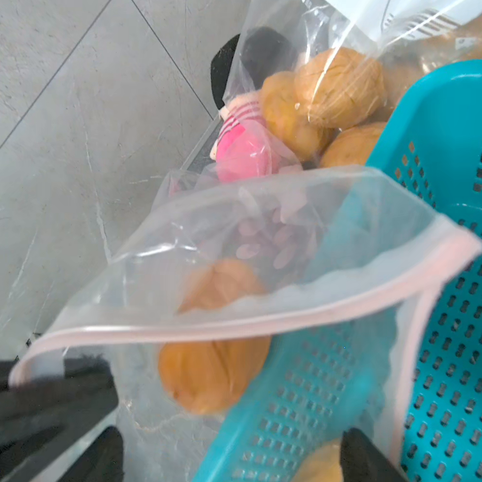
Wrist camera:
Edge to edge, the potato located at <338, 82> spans 0.065m.
